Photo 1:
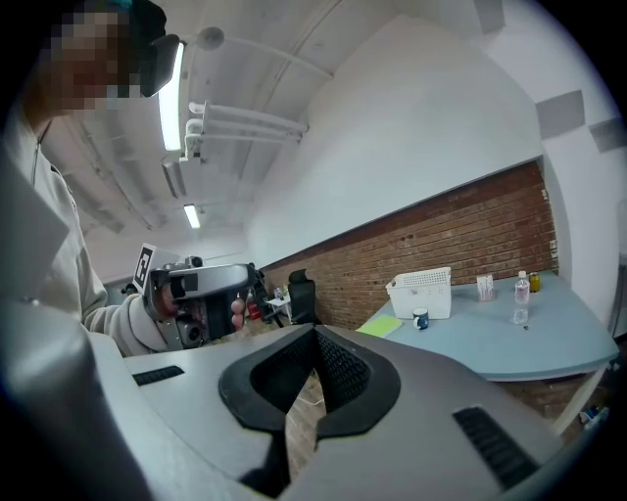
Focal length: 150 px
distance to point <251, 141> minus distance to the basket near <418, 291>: 1.10 metres
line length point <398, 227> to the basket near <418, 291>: 0.65 metres
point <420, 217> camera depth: 0.98 metres
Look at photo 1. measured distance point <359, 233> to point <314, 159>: 0.99 metres
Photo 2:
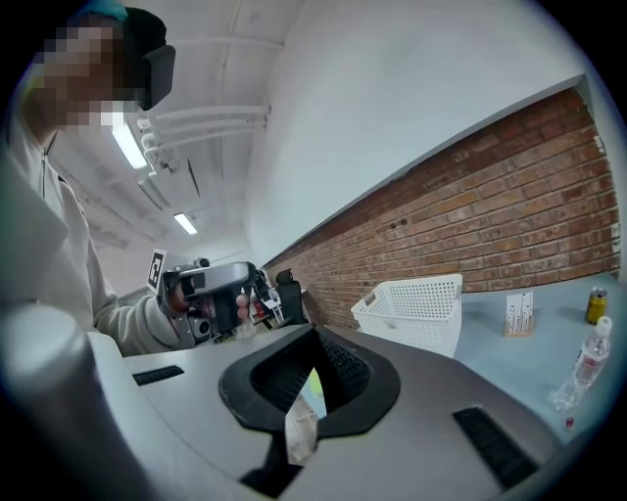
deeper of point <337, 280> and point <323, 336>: point <337, 280>
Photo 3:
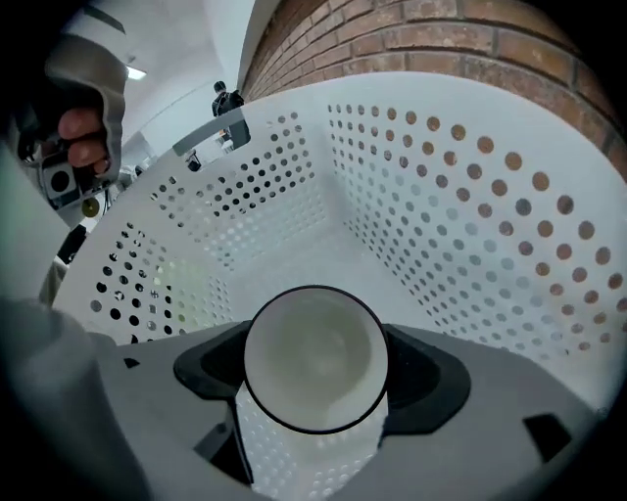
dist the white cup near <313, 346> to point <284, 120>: 0.22 metres
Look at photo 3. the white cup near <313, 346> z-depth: 0.09 metres
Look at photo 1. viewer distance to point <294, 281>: 1.93 metres
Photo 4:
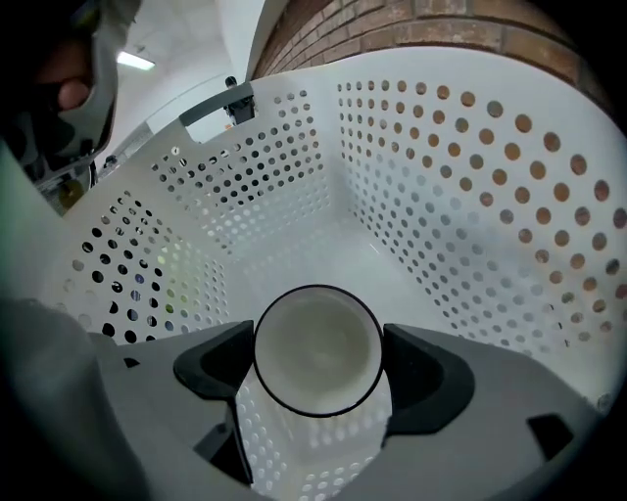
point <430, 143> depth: 0.07 metres
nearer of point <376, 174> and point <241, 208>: point <376, 174>
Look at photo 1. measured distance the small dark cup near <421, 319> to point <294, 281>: 1.56 metres
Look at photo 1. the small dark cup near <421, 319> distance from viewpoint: 0.58 metres
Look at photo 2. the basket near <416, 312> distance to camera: 0.54 metres
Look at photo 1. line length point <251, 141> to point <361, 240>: 2.05 metres
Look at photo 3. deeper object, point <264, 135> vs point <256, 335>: point <264, 135>
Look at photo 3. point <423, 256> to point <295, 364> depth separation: 0.04 metres
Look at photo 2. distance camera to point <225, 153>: 1.80 metres
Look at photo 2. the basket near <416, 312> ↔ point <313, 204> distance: 0.98 metres
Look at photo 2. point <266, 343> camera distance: 0.08 metres
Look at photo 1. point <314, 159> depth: 1.54 metres
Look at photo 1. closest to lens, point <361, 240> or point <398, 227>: point <398, 227>
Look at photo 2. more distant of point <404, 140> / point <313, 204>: point <313, 204>
